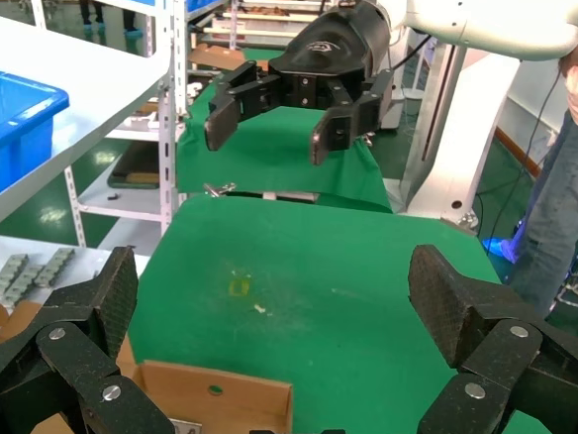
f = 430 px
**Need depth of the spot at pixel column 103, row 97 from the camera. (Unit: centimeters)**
Close to 54.1 cm.

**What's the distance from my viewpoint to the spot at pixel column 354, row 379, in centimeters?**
55.7 cm.

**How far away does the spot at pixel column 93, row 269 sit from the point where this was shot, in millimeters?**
839 mm, roughly.

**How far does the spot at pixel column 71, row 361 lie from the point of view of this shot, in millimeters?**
The depth is 89 mm.

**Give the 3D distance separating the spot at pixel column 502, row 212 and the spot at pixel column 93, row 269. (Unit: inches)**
100.2 in or so.

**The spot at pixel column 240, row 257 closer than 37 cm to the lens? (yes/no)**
No

